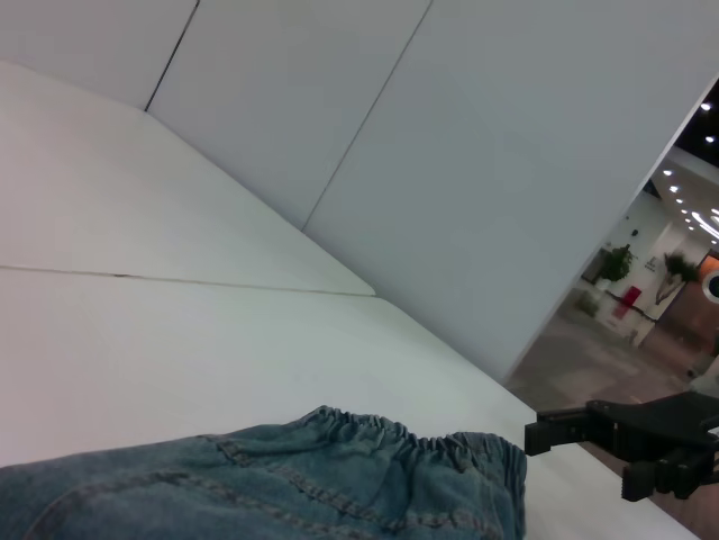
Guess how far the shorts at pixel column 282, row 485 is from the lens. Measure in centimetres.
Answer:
39.0
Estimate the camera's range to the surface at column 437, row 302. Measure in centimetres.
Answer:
94.3
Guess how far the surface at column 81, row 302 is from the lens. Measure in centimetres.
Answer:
47.7
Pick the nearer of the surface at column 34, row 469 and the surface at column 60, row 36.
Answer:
surface at column 34, row 469
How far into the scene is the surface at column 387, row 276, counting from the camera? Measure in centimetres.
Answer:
98.1
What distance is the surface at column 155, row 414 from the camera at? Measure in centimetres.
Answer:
40.3
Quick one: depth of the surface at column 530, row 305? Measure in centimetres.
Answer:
88.5
